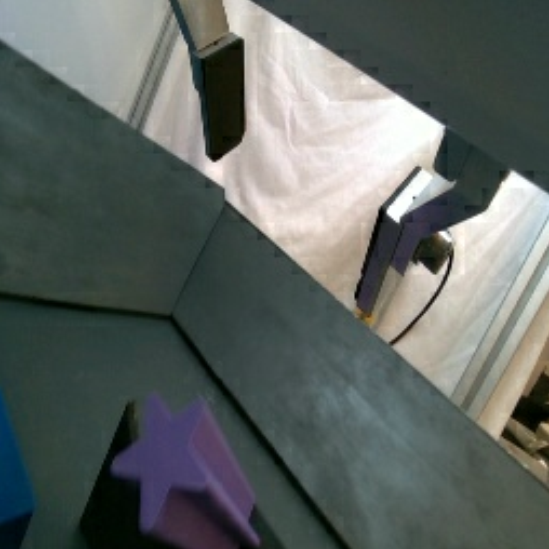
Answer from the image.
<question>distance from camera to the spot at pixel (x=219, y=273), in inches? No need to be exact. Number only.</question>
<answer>22</answer>
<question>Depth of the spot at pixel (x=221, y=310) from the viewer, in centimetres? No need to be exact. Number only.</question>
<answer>51</answer>
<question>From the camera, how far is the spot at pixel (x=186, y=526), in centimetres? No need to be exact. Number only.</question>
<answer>16</answer>
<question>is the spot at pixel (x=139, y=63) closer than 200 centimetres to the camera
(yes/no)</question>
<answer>Yes.</answer>
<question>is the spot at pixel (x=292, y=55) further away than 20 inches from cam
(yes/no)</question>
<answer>Yes.</answer>
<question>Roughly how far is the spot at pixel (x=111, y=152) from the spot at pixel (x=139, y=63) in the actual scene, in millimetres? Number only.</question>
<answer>644</answer>
